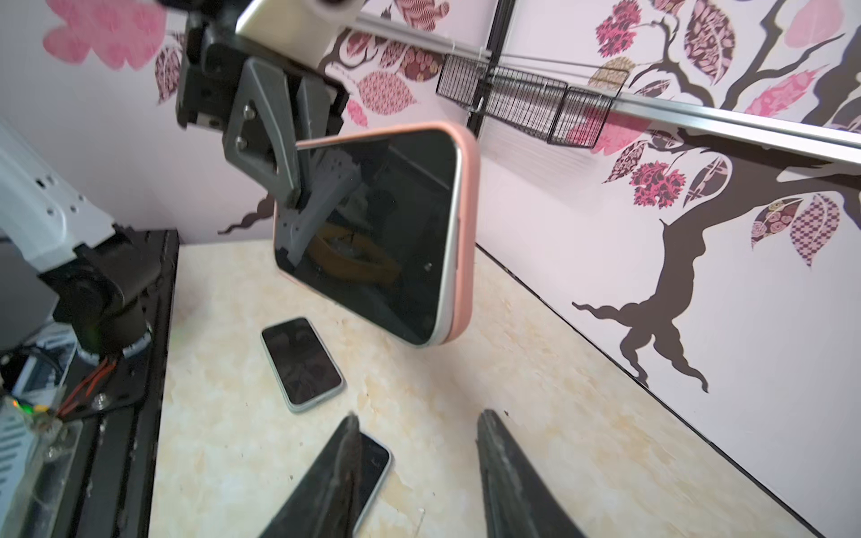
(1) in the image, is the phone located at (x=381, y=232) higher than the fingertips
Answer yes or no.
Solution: Yes.
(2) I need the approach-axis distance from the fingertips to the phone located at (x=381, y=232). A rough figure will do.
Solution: The phone located at (x=381, y=232): 5 cm.
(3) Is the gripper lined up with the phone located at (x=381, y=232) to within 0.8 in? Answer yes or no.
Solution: No.
